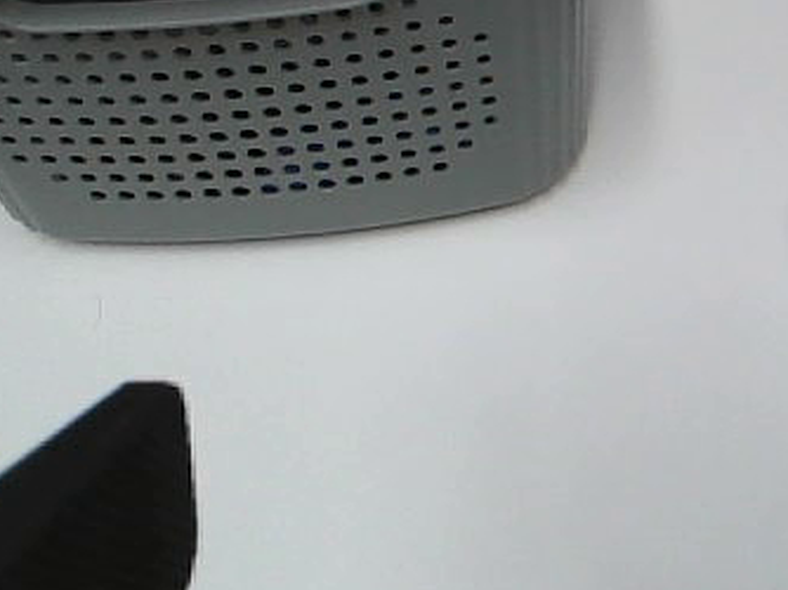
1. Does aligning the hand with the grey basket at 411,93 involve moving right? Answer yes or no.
no
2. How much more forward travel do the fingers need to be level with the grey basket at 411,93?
11 in
